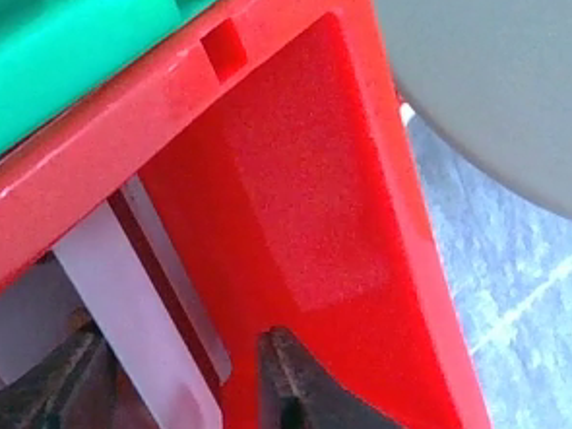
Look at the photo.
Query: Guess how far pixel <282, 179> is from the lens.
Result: approx. 150 millimeters
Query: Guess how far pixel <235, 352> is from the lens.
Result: approx. 201 millimeters
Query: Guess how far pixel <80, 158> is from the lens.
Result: approx. 85 millimeters
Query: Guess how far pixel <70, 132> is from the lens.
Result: approx. 84 millimeters
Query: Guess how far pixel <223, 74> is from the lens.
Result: approx. 104 millimeters
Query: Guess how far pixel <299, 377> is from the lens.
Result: approx. 111 millimeters
